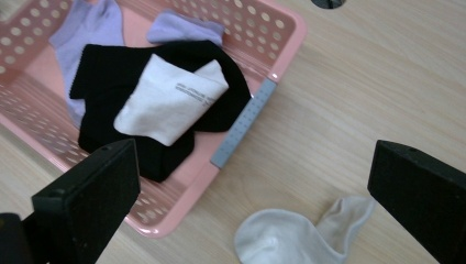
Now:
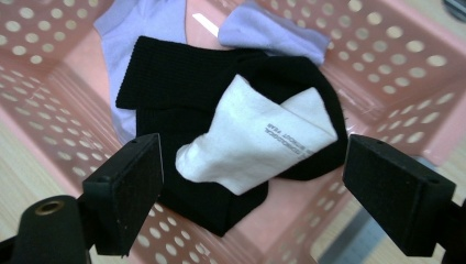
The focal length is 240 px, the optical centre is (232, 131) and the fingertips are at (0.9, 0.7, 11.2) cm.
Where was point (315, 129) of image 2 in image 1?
[211, 81]
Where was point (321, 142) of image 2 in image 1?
[216, 90]
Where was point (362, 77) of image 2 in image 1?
[255, 51]
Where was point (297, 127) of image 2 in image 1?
[197, 81]
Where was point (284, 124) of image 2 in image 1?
[188, 81]
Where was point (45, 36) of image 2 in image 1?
[7, 50]
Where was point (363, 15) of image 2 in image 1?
[231, 3]
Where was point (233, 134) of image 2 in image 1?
[152, 92]
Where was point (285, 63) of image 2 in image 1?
[192, 45]
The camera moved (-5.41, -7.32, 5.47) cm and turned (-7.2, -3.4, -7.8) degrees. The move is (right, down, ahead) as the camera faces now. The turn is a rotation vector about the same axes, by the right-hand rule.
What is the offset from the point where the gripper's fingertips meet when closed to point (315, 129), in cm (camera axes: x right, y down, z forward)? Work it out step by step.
Same point in image 1: (211, 81)
Lens distortion: small
Corrected for the turn = (211, 81) rotated by (7.2, 3.4, 7.8) degrees = (234, 47)
Disparity in y = 47 − 129 = -82 px
Pixels from centre = 47 − 131 = -84 px
Depth = (focal length × move down − pixels from centre × move ahead) ÷ disparity = (240 × (-7.32) − (-84) × 5.47) ÷ (-82) = (-1756.8 − (-459.48)) ÷ (-82) = -1297.32 ÷ (-82) = 15.8 cm
Right of the camera = (x − centre x) × depth ÷ focal length = (315 − 232) × 15.8 ÷ 240 = 5.5 cm
Down from the camera = (y − centre y) × depth ÷ focal length = (129 − 131) × 15.8 ÷ 240 = -0.1 cm
From the fingertips = (right, down, depth) − fingertips = (5.5, -0.1, 15.8) − (0.9, 0.7, 11.2) = (4.6, -0.8, 4.6) cm
Would the fingertips close on that exact spot? no
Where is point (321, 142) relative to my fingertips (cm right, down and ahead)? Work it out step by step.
Same point in image 1: (216, 90)
Lens distortion: small
Corrected for the turn = (216, 90) rotated by (7.2, 3.4, 7.8) degrees = (238, 57)
Disparity in y = 57 − 142 = -85 px
Pixels from centre = 57 − 131 = -74 px
Depth = (focal length × move down − pixels from centre × move ahead) ÷ disparity = (240 × (-7.32) − (-74) × 5.47) ÷ (-85) = (-1756.8 − (-404.78)) ÷ (-85) = -1352.02 ÷ (-85) = 15.9 cm
Right of the camera = (x − centre x) × depth ÷ focal length = (321 − 232) × 15.9 ÷ 240 = 5.9 cm
Down from the camera = (y − centre y) × depth ÷ focal length = (142 − 131) × 15.9 ÷ 240 = 0.7 cm
From the fingertips = (right, down, depth) − fingertips = (5.9, 0.7, 15.9) − (0.9, 0.7, 11.2) = (5.0, 0.0, 4.7) cm
Would the fingertips close on that exact spot? no
